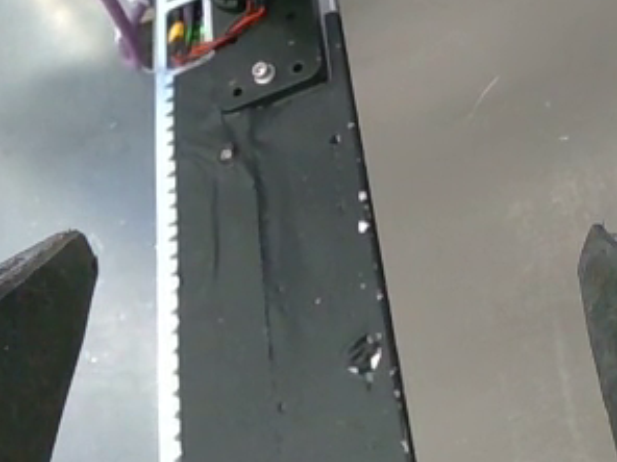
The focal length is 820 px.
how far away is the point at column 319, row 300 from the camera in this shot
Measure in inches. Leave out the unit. 16.1
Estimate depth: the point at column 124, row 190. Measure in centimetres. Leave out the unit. 50.2
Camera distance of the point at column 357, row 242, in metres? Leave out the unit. 0.413
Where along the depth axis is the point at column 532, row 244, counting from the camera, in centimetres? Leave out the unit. 37.0
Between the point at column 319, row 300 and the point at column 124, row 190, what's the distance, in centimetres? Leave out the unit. 16.1
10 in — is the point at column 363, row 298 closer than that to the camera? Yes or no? no
